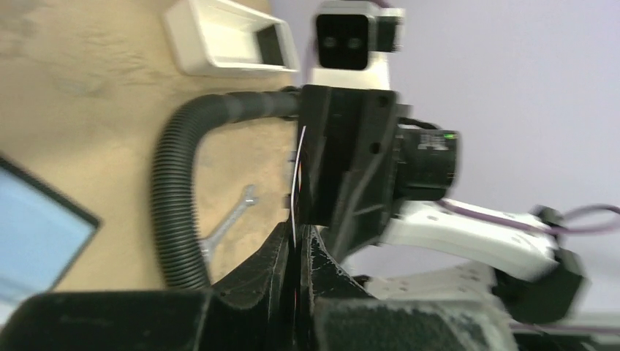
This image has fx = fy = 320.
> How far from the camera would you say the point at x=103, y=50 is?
33.0 cm
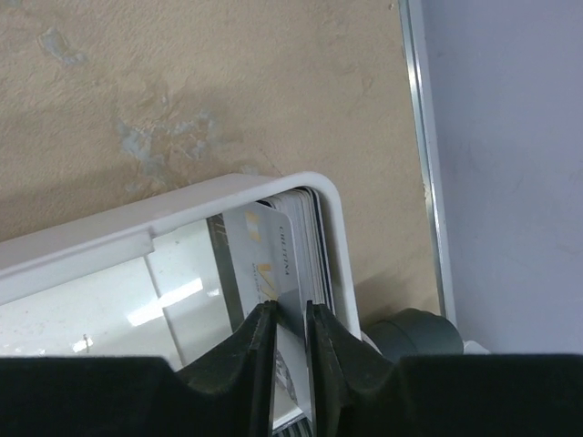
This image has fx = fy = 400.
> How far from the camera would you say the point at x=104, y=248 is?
11.6 cm
